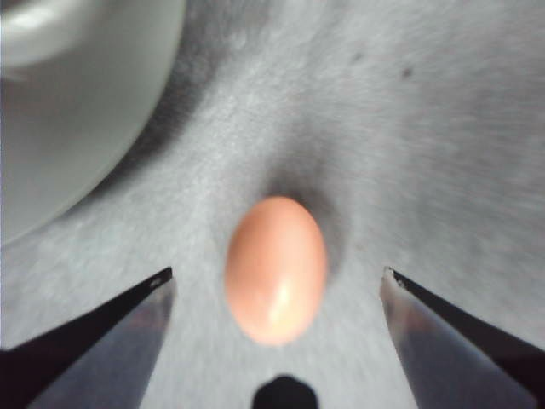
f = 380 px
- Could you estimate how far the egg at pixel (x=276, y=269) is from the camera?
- Relative to the camera, the egg at pixel (x=276, y=269) sits at a depth of 15.2 centimeters.
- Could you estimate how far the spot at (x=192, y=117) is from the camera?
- Relative to the camera, the spot at (x=192, y=117) sits at a depth of 19.4 centimeters.
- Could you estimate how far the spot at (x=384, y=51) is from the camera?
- Relative to the camera, the spot at (x=384, y=51) sits at a depth of 18.6 centimeters.
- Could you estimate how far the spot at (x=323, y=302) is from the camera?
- Relative to the camera, the spot at (x=323, y=302) sits at a depth of 18.4 centimeters.
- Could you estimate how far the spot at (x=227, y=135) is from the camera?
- Relative to the camera, the spot at (x=227, y=135) sits at a depth of 19.2 centimeters.
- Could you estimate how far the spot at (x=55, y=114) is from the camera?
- Relative to the camera, the spot at (x=55, y=114) sits at a depth of 13.9 centimeters.
